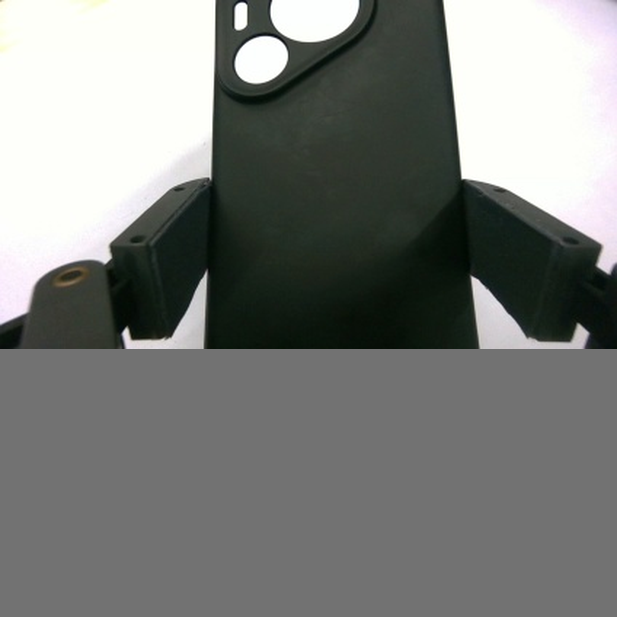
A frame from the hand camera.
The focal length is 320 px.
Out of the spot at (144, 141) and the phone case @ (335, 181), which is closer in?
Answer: phone case @ (335, 181)
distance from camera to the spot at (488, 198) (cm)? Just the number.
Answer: 7.6
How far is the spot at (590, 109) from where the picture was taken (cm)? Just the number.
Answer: 19.6
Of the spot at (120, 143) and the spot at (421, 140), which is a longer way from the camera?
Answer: spot at (120, 143)
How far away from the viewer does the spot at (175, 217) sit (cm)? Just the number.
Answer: 7.5
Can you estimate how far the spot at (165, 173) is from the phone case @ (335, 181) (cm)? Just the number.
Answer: 11.5
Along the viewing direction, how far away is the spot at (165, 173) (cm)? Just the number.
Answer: 16.9
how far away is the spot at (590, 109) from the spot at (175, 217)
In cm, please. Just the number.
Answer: 24.6
